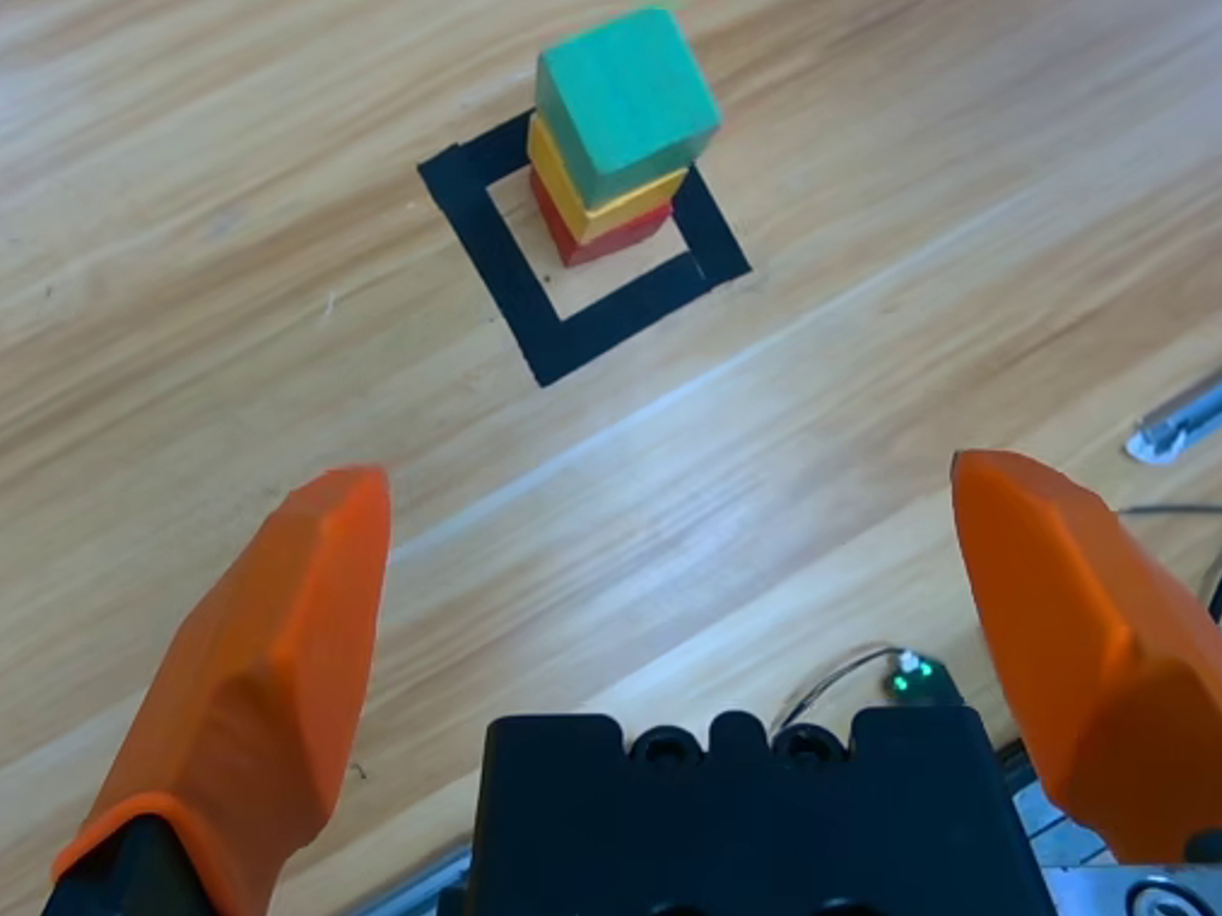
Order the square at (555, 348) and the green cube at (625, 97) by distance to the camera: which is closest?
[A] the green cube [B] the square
A
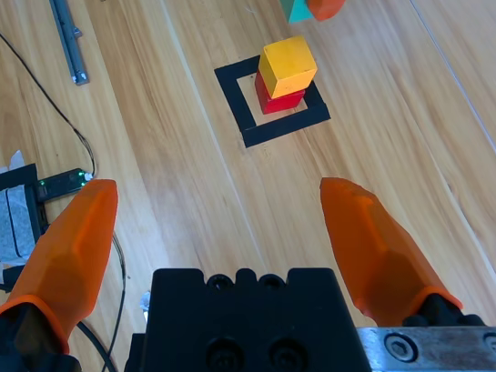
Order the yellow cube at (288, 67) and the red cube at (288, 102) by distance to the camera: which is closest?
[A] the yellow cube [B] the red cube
A
